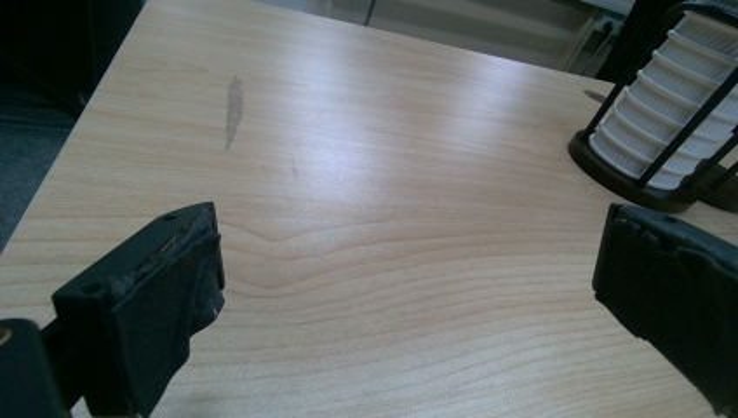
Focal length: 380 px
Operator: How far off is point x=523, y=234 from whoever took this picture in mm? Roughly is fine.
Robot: 222 millimetres
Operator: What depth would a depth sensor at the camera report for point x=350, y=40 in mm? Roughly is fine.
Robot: 402 millimetres
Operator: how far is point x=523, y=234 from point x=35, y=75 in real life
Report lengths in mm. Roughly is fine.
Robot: 1391 millimetres
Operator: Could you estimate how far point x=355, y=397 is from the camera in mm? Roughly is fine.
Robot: 124 millimetres
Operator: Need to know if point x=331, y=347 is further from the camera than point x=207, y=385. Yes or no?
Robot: yes
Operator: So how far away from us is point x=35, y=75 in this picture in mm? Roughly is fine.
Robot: 1063 millimetres
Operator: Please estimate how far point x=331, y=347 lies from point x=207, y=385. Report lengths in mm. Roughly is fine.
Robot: 42 millimetres
